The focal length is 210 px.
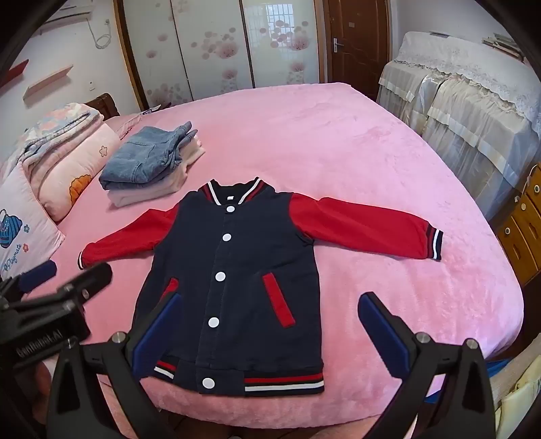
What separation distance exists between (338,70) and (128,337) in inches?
120.46

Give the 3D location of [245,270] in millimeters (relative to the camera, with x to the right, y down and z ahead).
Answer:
(-40, 60, 319)

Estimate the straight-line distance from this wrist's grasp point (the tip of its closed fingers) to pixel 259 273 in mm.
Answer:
183

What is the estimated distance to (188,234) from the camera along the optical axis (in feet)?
1.26

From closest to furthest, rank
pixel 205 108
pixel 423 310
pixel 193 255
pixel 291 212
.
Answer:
pixel 423 310 < pixel 193 255 < pixel 291 212 < pixel 205 108

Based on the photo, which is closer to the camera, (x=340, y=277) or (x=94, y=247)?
(x=340, y=277)

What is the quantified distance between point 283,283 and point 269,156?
0.38 m

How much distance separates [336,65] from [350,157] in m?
2.53

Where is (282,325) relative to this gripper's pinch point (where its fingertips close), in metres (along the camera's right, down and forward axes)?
(0.013, 0.088, 0.125)

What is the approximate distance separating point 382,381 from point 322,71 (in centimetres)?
237.2

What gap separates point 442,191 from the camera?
1.267 feet

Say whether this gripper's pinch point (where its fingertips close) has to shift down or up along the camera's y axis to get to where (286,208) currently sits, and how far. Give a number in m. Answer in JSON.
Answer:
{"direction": "up", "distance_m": 0.082}

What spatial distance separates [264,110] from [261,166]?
20.70 inches

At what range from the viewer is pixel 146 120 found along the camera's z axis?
122.9 cm

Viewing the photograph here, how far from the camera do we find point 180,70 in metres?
1.54

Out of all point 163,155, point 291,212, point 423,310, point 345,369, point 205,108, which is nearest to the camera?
point 345,369

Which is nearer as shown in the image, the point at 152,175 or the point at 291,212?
the point at 291,212

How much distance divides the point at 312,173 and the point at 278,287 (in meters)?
0.30

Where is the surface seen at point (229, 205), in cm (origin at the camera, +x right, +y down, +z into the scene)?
(-8.7, -5.5, 42.1)

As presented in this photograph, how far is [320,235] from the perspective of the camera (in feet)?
1.11

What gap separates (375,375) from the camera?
19.9 centimetres

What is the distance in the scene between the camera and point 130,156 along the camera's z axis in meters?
0.50

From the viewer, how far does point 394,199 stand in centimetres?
38.5

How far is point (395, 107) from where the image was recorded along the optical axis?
1283 mm

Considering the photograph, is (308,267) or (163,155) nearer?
(308,267)

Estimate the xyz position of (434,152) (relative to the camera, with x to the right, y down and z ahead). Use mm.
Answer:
(555, -271, 501)

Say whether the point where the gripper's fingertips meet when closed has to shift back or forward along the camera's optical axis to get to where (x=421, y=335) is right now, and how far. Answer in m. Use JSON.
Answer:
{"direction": "back", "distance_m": 0.068}
